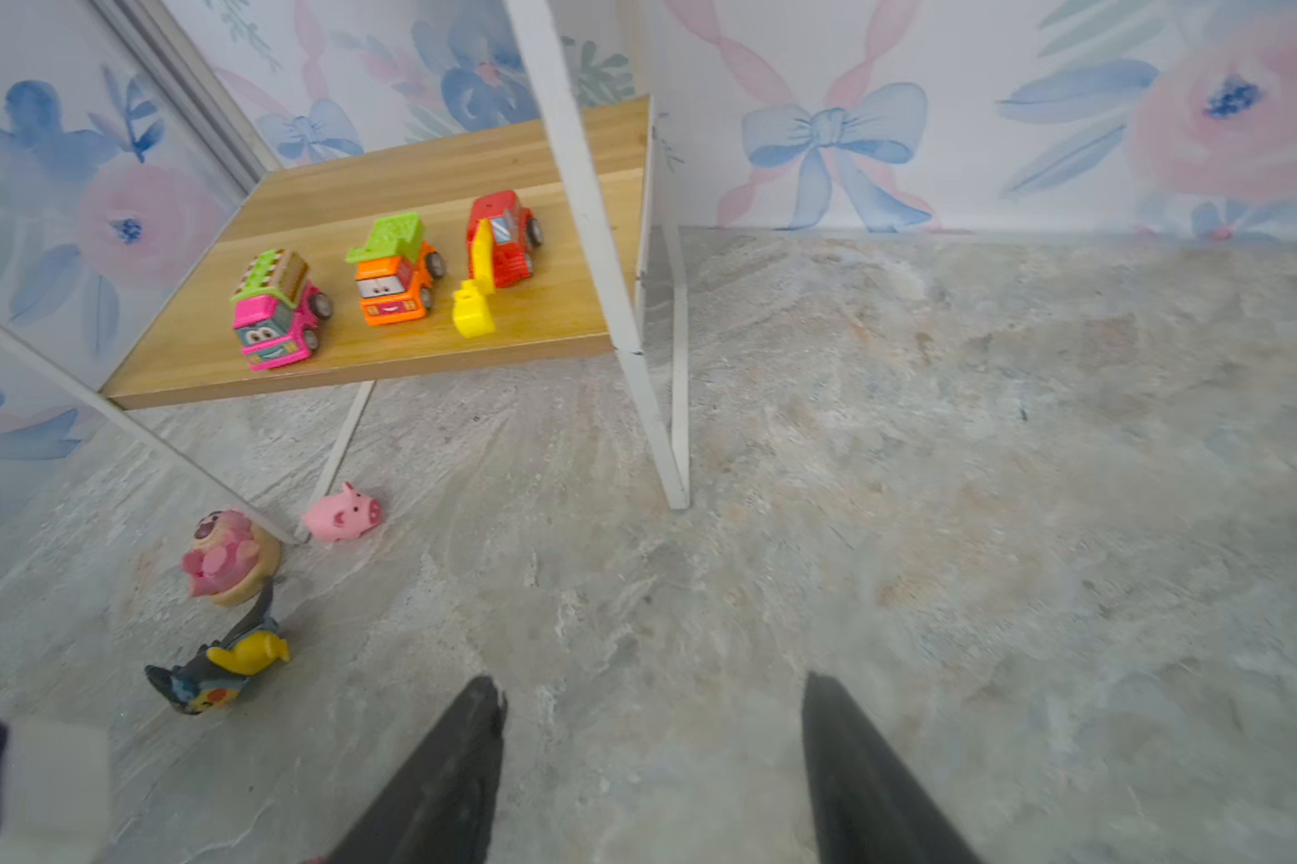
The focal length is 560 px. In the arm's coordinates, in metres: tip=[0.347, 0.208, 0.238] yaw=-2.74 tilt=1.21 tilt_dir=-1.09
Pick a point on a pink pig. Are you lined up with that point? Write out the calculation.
Pink pig: at (346, 514)
Where the gripper would land if lowered straight down: (743, 845)
Gap right in the image ≈ -0.251 m
Gap up in the image ≈ 0.178 m
Image right, in the arm's axes = (cos(yaw), sin(yaw)) = (cos(-2.74), sin(-2.74)) = (-0.920, -0.391)
Image up, in the arm's axes = (-sin(yaw), cos(yaw)) = (0.391, -0.920)
Move = gap right · image right + gap up · image up = -0.251 · (-0.920, -0.391) + 0.178 · (0.391, -0.920) = (0.301, -0.066) m
New position = tip + move = (0.347, 0.208) + (0.301, -0.066) = (0.648, 0.142) m
Distance to move = √(0.301² + (-0.066)²) = 0.308 m
Lined up (within 0.02 m)? 0.308 ≥ 0.02, so no
